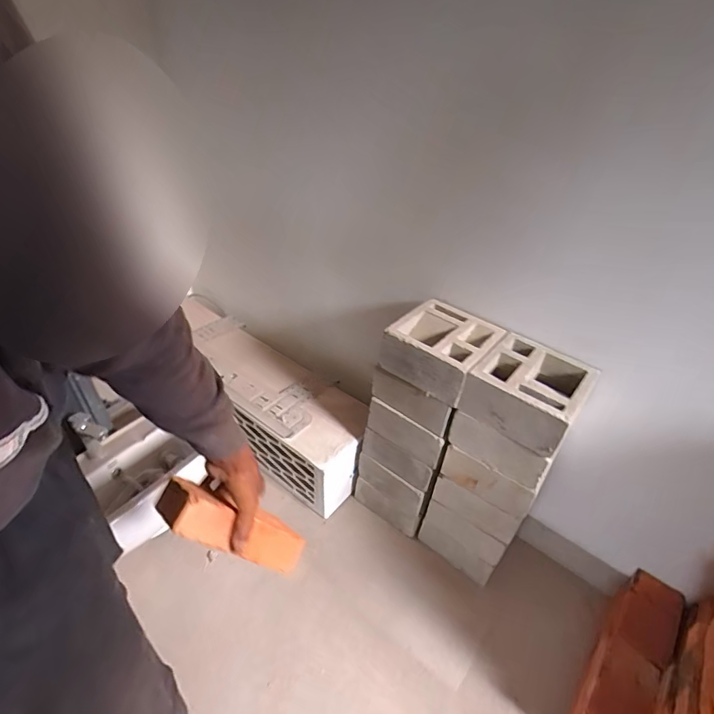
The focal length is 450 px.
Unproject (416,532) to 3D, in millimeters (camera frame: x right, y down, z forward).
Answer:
(153, 450, 1164)

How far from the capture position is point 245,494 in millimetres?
558

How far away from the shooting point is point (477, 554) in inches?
41.95

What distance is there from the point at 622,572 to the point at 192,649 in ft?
3.234

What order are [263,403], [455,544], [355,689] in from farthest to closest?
1. [263,403]
2. [455,544]
3. [355,689]

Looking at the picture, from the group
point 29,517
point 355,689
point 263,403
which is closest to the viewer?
point 29,517

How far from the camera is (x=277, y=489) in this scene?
1234 mm

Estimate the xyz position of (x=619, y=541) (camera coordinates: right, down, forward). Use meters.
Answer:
(0.618, 0.435, 1.067)

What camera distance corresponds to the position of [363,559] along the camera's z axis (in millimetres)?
1126

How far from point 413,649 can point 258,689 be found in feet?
1.100

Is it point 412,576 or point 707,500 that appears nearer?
point 707,500

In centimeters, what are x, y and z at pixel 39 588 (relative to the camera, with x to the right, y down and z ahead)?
(-25.9, 18.9, 36.9)

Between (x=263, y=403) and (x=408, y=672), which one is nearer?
(x=408, y=672)

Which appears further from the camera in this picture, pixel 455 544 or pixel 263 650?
pixel 455 544

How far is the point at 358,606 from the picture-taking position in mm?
1048

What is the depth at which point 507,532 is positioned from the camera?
0.972 metres

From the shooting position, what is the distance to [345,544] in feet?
3.770

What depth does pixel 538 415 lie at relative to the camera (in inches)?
31.38

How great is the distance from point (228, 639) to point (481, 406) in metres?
0.750

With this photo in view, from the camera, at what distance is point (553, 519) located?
1.161 m

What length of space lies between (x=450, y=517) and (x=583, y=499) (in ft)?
1.139

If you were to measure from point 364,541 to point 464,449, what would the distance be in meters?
0.412

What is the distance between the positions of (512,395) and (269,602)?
0.737 metres
